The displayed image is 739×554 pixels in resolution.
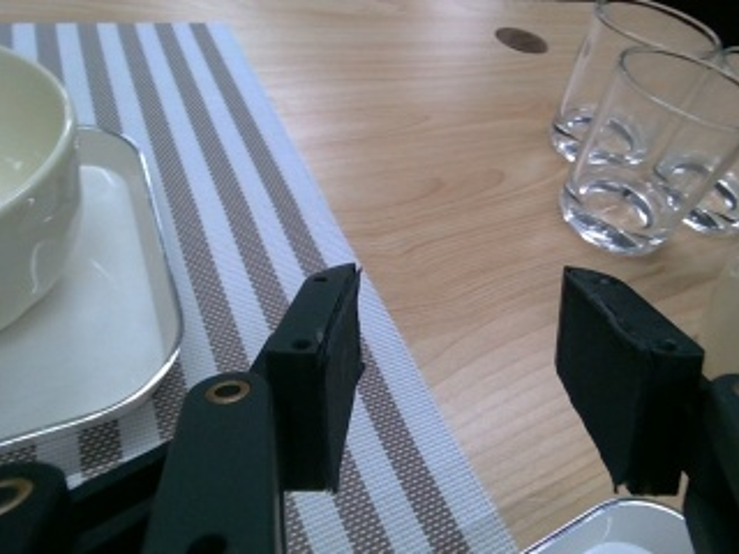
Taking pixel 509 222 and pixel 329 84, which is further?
pixel 329 84

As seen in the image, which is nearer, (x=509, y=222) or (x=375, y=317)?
(x=375, y=317)

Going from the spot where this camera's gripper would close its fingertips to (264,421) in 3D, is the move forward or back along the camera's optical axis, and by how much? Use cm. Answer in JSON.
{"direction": "back", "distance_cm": 4.8}

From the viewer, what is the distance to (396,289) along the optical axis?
225mm

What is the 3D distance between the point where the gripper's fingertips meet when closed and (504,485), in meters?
0.093

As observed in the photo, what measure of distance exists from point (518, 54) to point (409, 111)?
0.156 m

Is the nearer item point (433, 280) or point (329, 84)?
point (433, 280)

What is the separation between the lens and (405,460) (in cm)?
17.4

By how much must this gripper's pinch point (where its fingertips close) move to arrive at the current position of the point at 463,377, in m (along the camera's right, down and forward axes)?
(0.018, 0.033, 0.087)

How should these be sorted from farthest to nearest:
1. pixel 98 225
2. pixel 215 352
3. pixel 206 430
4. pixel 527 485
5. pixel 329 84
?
pixel 329 84 → pixel 98 225 → pixel 215 352 → pixel 527 485 → pixel 206 430

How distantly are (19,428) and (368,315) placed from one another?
123 mm

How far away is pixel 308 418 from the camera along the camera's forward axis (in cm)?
7.5

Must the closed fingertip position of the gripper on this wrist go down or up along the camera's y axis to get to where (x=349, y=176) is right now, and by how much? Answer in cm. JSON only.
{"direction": "up", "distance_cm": 6.1}

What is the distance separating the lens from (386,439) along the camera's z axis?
0.585 feet

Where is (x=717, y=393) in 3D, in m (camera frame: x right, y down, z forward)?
(0.046, 0.015, 0.062)

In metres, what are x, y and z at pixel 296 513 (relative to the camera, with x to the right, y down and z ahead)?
(-0.022, 0.074, 0.159)

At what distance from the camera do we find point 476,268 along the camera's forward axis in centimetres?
24.0

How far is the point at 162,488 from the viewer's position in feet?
0.178

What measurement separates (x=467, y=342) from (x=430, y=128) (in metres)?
0.162

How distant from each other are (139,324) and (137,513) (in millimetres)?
144

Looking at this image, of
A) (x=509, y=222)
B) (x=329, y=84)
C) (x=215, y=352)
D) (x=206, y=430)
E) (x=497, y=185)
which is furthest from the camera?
(x=329, y=84)

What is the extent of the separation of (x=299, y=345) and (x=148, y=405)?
0.405 ft

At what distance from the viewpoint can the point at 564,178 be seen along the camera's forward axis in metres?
0.300

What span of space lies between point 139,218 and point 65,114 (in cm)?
7.0

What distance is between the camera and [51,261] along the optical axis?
0.169 m

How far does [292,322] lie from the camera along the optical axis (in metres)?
0.083

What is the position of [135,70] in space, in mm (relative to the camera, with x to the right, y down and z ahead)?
(-139, -124, 312)
